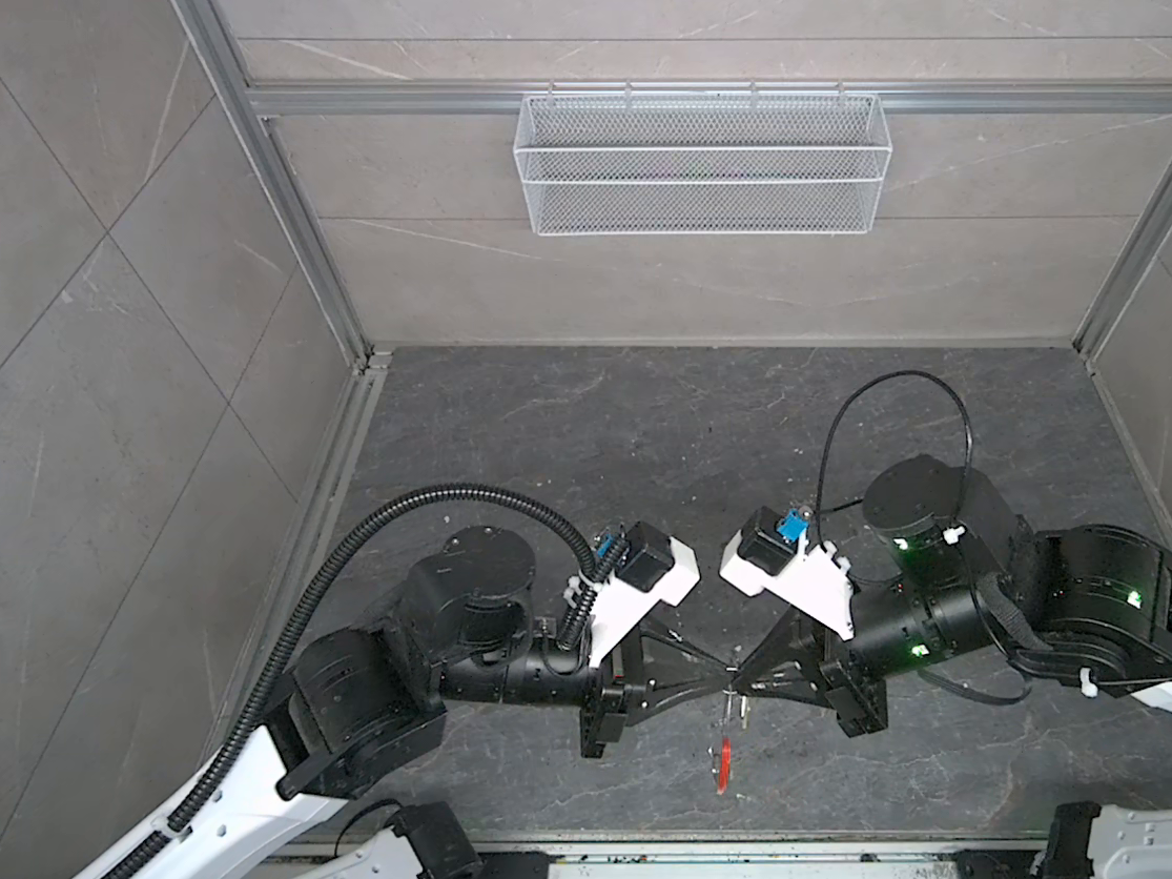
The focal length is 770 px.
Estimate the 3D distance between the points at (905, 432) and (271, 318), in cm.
89.9
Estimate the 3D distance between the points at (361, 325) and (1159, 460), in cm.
123.5
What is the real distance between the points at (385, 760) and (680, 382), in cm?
80.3
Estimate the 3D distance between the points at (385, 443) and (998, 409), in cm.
91.0
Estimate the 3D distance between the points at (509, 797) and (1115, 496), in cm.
86.5
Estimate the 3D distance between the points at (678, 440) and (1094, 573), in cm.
74.1
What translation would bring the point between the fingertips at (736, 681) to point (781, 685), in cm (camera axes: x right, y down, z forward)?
3.1, -0.3, -1.5
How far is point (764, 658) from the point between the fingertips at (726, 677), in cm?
4.2
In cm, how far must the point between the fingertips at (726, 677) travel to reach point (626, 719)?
7.6
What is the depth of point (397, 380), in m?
1.190
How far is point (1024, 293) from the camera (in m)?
1.201
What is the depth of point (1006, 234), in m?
1.104
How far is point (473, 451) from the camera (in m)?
1.100
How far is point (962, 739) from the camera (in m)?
0.847
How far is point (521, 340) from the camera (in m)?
1.260
